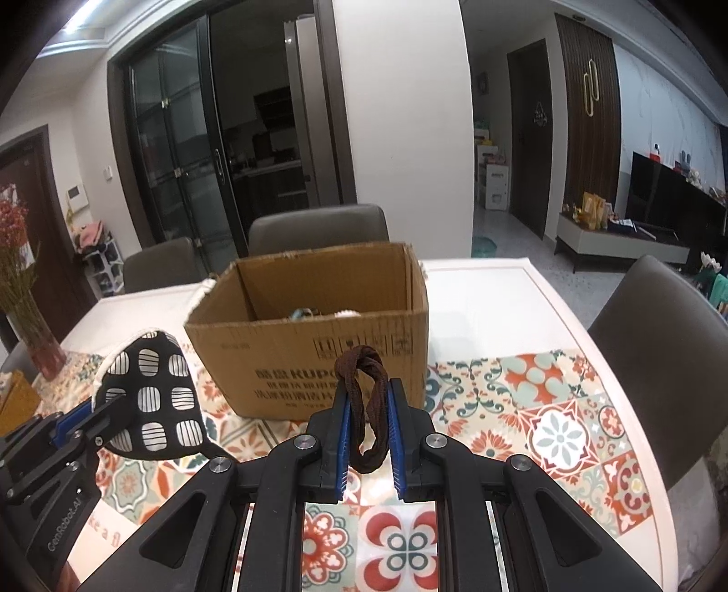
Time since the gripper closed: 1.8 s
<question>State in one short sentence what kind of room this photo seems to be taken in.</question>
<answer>It is an indoor home dining area that opens onto a living space.</answer>
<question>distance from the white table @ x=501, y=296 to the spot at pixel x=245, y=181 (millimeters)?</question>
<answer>My estimate is 3466 millimetres.</answer>
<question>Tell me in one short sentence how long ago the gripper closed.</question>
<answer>The gripper closed 1.8 s ago.</answer>
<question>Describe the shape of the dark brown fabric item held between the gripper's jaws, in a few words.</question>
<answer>a twisted, elongated loop</answer>
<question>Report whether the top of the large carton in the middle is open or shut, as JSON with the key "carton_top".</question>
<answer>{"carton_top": "open"}</answer>
